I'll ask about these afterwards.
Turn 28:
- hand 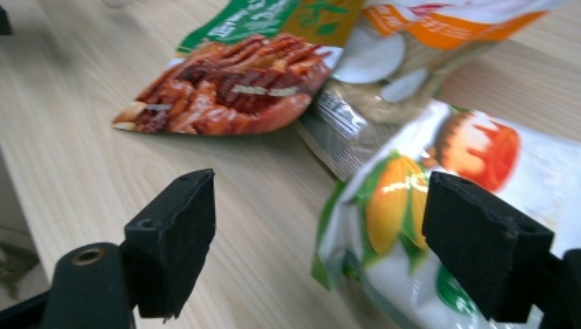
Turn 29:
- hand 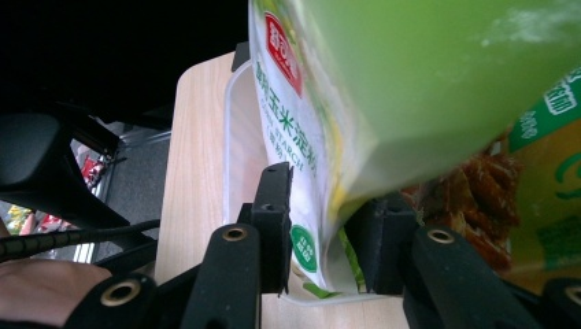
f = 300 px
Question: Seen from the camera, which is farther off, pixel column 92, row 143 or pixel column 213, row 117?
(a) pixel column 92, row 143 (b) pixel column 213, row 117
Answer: (a) pixel column 92, row 143

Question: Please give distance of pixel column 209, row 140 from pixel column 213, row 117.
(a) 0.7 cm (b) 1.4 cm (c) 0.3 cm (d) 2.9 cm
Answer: (d) 2.9 cm

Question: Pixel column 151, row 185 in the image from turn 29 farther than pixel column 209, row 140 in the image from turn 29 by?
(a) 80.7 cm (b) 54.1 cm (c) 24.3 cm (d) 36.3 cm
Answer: (a) 80.7 cm

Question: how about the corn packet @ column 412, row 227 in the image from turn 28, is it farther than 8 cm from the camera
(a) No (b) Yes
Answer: (b) Yes

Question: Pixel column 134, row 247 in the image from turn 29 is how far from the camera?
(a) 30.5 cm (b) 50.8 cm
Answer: (b) 50.8 cm

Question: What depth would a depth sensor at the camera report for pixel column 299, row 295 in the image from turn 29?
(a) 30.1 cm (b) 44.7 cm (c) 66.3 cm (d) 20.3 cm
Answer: (d) 20.3 cm

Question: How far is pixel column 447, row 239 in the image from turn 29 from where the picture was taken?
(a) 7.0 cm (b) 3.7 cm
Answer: (a) 7.0 cm

